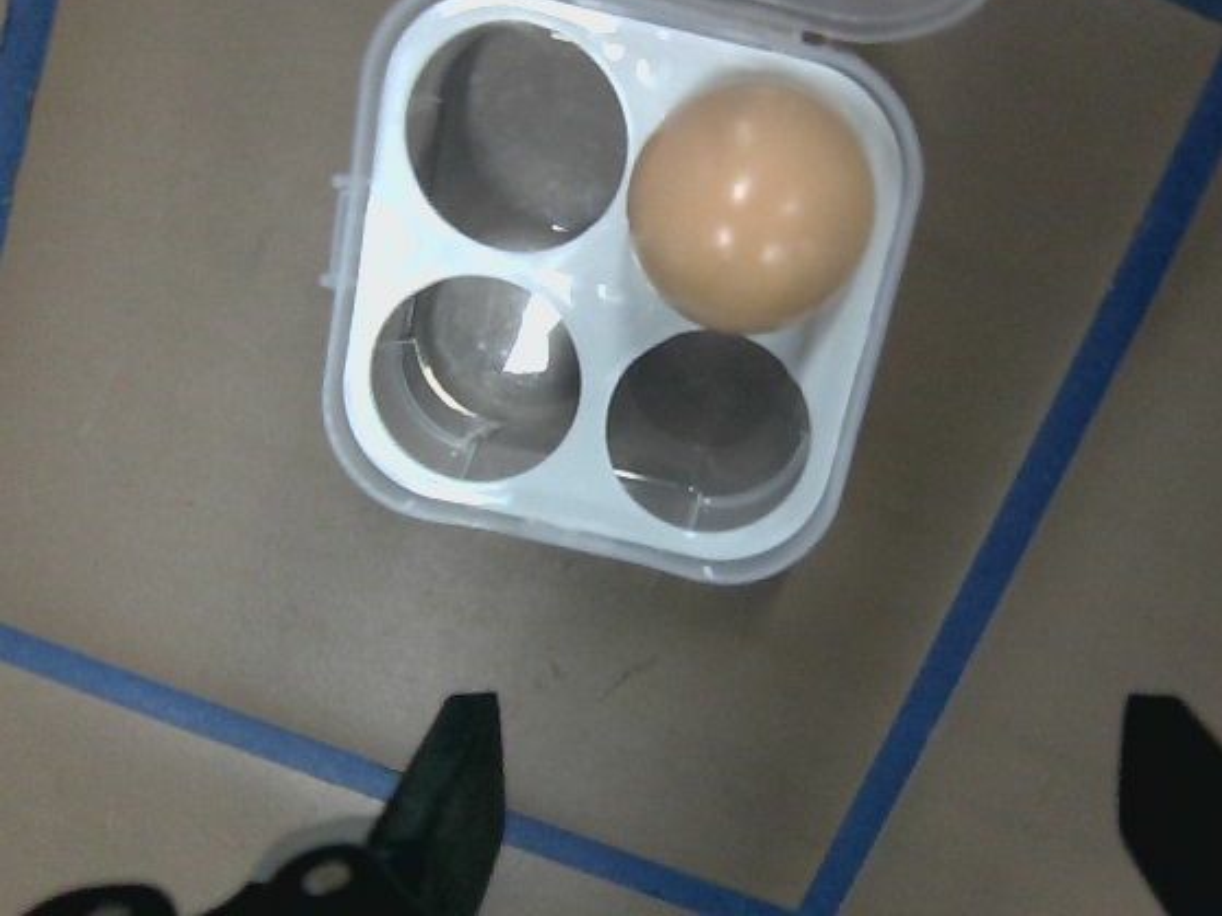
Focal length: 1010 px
Q: If every pixel's x were replaced by width minus x, which side would the small white four-hole tray located at (361, 304) land on, left or right?
a. right
b. left
A: a
Q: If the camera pans steadily, which direction, right or left, makes the small white four-hole tray located at (361, 304) drop out of view soonest?
a. right
b. left
A: a
